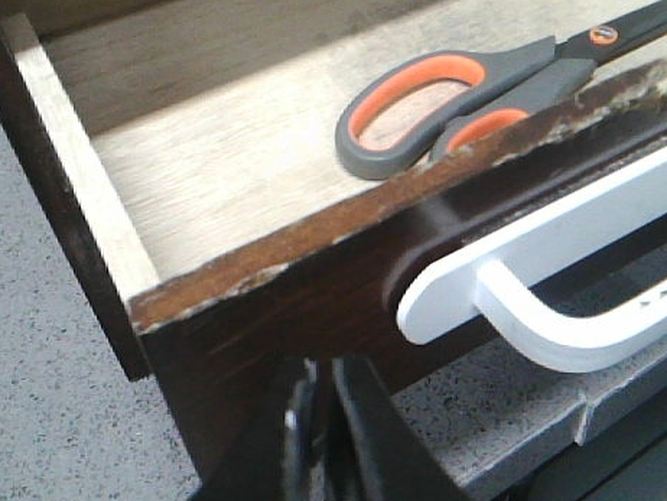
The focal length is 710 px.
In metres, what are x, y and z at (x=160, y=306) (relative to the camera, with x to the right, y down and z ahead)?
(-0.032, 0.010, 0.132)

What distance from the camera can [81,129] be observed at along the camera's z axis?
18.9 cm

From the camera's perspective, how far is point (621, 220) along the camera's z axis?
186mm

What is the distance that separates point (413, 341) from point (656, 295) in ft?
0.181

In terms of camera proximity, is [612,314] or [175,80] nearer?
[612,314]

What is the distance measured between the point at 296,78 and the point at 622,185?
0.154m

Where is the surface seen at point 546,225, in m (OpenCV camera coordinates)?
(0.050, -0.006, 0.168)

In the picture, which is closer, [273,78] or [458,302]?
[458,302]

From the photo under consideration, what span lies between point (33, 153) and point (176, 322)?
13.9 cm

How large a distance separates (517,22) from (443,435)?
18.2 centimetres

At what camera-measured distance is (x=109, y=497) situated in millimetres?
309

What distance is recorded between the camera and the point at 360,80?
0.289 meters

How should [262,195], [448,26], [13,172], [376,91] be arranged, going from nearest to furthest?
1. [262,195]
2. [376,91]
3. [448,26]
4. [13,172]

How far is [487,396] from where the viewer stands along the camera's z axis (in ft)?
1.067

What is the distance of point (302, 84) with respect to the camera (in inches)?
11.32

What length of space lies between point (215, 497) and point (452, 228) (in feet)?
0.317

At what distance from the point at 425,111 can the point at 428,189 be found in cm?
13.5

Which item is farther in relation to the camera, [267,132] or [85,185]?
[267,132]

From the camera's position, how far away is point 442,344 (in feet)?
0.633

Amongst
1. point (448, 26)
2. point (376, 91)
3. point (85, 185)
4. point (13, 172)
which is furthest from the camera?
point (13, 172)

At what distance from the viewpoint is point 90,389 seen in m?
0.344

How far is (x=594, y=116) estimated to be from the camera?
0.158 m

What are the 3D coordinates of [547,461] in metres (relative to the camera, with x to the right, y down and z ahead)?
(0.101, 0.098, 0.346)
